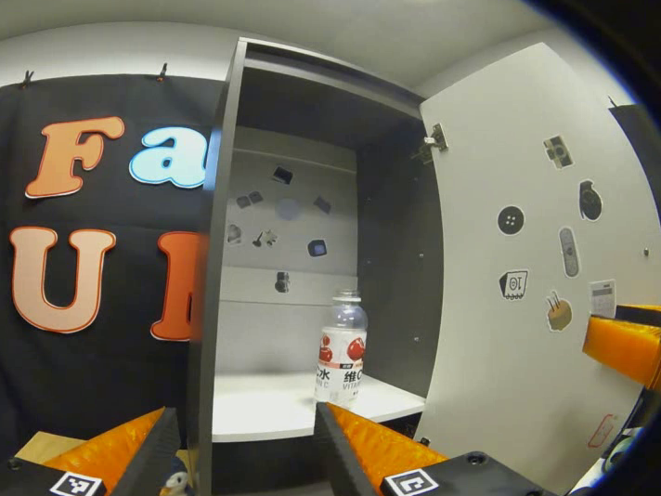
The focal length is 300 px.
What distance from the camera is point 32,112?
1.707ft

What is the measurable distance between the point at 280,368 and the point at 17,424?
893mm

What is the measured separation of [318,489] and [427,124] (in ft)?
2.57

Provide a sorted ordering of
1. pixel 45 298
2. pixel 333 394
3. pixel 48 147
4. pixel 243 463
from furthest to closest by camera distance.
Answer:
pixel 48 147 > pixel 45 298 > pixel 243 463 > pixel 333 394

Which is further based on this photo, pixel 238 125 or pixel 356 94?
pixel 238 125

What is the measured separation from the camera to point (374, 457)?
0.287 feet

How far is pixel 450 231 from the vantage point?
47.1cm

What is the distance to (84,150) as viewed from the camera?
613 mm

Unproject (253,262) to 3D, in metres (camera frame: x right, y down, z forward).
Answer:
(-0.161, 0.034, 0.610)

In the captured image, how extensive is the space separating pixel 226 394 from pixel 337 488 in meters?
0.40

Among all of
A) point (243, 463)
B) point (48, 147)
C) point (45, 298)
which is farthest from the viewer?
point (48, 147)

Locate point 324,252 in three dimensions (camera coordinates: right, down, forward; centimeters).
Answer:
(-1.4, 1.1, 69.8)

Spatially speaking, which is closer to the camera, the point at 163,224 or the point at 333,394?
the point at 333,394

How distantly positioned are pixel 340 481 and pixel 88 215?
841 millimetres

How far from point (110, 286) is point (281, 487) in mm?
654

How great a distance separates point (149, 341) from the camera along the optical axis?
595 millimetres

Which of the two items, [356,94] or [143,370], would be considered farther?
[143,370]

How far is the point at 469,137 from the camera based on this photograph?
431mm

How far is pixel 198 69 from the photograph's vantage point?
88.4 cm

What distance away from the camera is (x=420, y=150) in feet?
1.81

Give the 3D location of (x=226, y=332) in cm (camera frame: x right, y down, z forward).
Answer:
(-20.5, 19.7, 55.1)

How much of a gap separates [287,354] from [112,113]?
3.206ft

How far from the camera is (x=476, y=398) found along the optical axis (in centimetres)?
34.5
